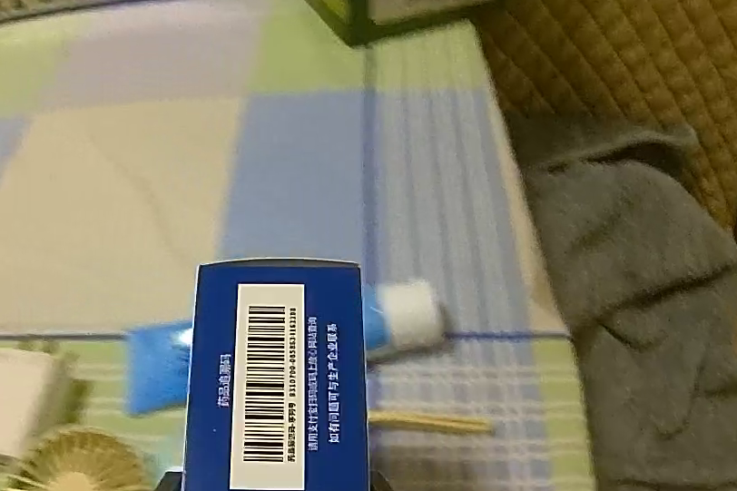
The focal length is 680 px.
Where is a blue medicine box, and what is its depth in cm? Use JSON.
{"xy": [276, 444], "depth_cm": 12.5}
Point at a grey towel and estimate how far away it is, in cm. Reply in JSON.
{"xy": [644, 272], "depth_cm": 53.7}
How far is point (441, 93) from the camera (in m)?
0.386
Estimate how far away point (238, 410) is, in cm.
12.9
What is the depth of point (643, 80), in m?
0.575
